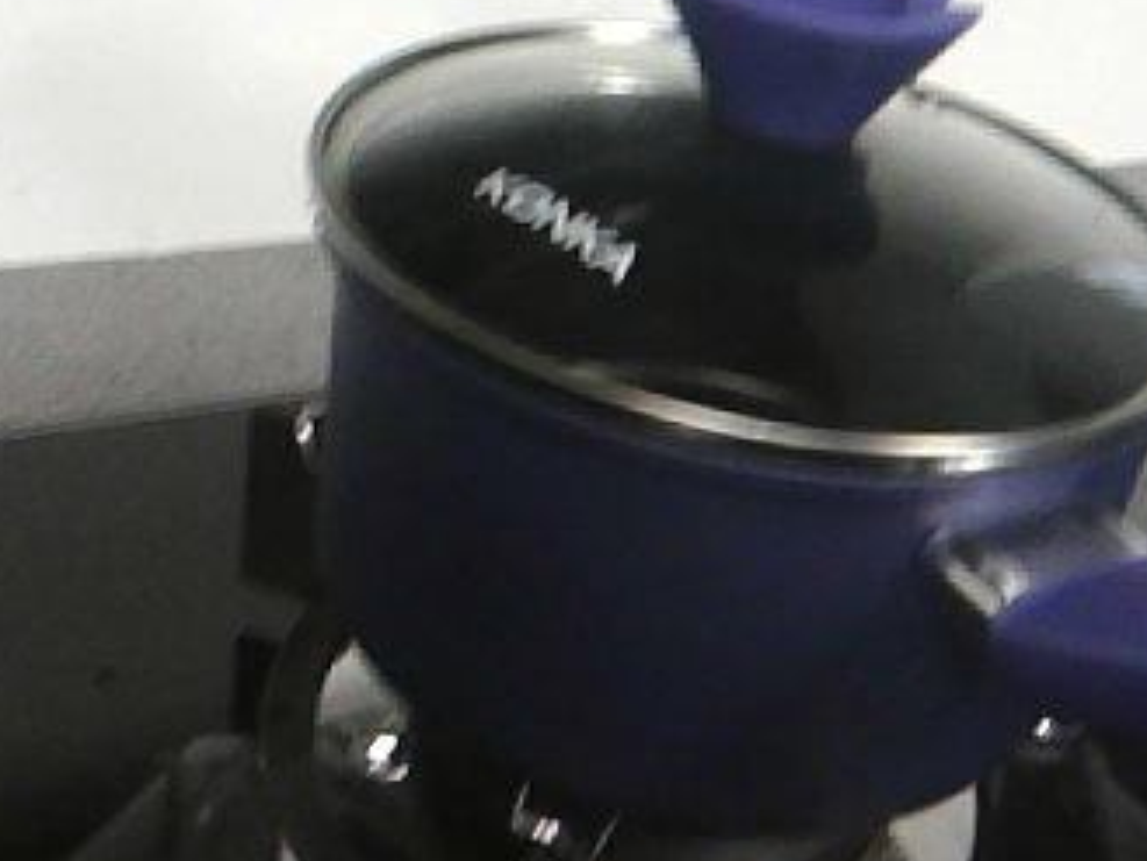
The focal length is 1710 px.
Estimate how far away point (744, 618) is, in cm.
26.8
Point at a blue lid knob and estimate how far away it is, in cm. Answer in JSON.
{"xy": [796, 47], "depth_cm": 27.6}
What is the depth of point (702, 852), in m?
0.33
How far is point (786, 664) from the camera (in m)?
0.27
